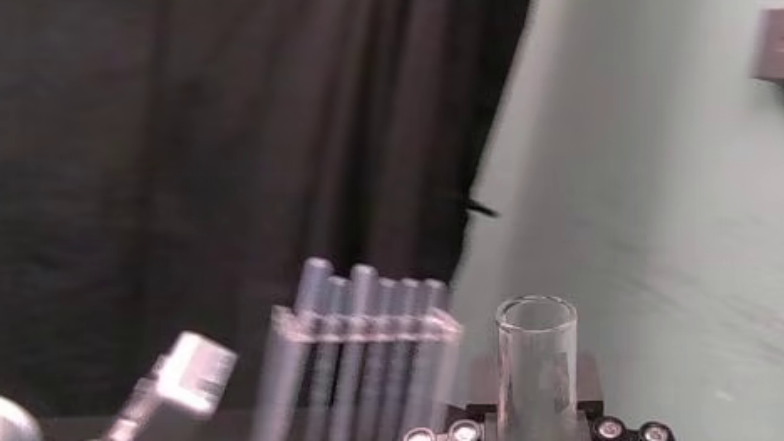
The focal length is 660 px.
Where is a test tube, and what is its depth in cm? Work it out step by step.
Pixel: (540, 393)
Endpoints: (500, 403), (576, 401)
Size in the image = sqrt((576 - 500)^2 + (403 - 401)^2) = 76 px
Physical size ≈ 1.6 cm
Distance from the camera = focal length * physical size / size in the image = 660 * 1.6 / 76 = 13.9 cm
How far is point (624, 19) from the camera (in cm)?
99.9
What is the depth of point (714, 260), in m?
0.81
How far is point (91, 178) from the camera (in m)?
1.06
